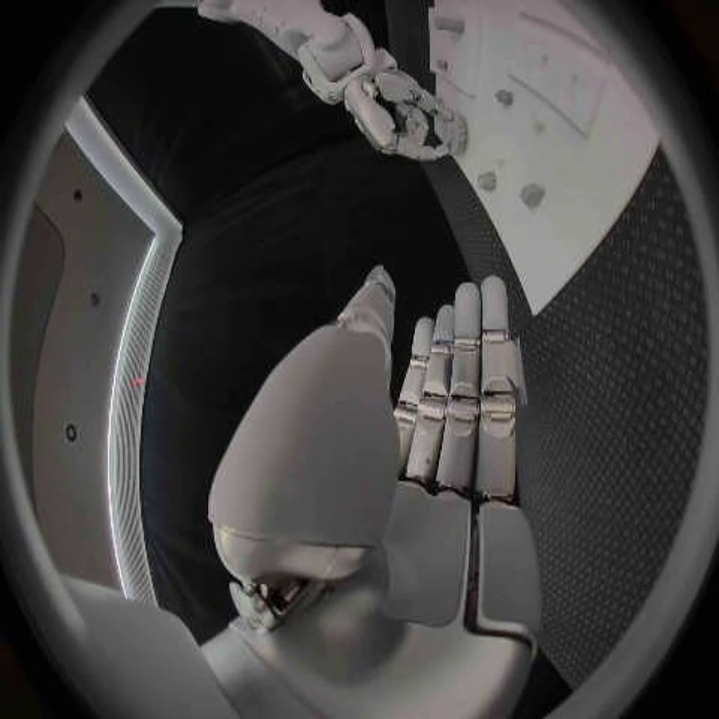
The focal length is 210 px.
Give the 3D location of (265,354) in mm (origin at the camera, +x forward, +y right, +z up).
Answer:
(808, -407, 16)

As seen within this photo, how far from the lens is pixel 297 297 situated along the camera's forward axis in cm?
86.3

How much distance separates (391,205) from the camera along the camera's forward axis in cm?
93.8

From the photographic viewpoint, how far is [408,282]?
79.5 cm

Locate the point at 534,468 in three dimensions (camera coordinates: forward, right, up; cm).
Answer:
(23.5, 26.0, -13.3)

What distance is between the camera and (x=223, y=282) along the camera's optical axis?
0.998 metres

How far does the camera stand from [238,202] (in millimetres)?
1239

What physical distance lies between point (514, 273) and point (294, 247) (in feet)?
3.226

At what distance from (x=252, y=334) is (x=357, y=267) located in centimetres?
52.3

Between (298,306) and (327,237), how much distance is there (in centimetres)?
32.7

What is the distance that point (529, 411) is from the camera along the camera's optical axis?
0.804 feet

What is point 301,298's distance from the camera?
85.8cm

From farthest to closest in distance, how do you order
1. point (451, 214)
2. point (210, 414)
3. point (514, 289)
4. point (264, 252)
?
point (264, 252), point (210, 414), point (451, 214), point (514, 289)

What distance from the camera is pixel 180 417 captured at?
0.789 metres

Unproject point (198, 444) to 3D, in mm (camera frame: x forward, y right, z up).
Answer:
(735, -753, -311)

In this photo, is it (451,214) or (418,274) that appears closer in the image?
(451,214)

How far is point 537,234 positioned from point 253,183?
6.022 feet

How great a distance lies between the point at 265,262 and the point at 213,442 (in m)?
0.745

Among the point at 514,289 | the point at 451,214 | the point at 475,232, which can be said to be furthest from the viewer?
the point at 451,214

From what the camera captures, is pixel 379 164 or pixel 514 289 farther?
pixel 379 164

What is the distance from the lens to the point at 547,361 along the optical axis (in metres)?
0.194

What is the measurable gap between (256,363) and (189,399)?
0.450 meters
